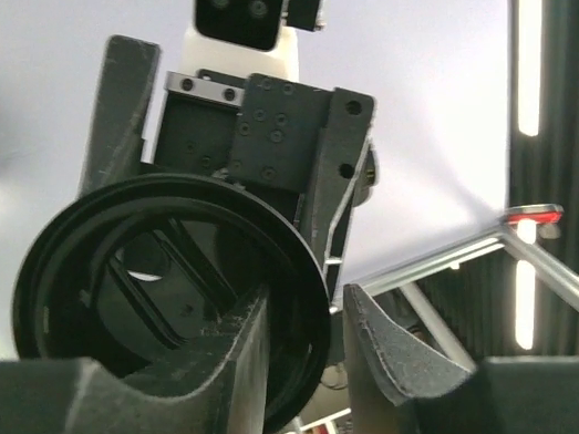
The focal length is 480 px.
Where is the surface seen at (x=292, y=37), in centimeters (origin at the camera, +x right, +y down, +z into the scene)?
(0.2, -9.2, 24.5)

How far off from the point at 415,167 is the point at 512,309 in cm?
327.8

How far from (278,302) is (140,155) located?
8.8 centimetres

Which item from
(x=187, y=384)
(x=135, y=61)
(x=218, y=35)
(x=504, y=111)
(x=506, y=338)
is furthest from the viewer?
(x=506, y=338)

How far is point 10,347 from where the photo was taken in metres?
0.817

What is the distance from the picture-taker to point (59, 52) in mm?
638

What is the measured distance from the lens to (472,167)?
34.90 inches

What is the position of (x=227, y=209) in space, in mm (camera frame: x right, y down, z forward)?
(-17, -2, 132)

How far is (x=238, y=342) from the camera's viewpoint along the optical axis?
0.096 meters

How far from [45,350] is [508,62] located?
0.854m

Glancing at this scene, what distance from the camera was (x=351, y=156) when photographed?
0.670 feet

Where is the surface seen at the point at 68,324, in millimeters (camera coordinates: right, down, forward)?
(-65, 32, 142)

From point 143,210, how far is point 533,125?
3139 millimetres

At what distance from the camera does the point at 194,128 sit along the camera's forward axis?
23.3 centimetres

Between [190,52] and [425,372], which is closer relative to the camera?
[425,372]

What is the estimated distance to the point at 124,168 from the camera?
0.178 m

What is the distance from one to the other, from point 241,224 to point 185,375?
0.062m

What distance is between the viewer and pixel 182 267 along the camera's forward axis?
14.3 cm

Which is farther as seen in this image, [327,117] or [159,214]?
[327,117]

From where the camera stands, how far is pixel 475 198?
924 mm

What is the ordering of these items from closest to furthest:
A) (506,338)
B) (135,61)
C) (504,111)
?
(135,61)
(504,111)
(506,338)

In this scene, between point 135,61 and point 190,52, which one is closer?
point 135,61
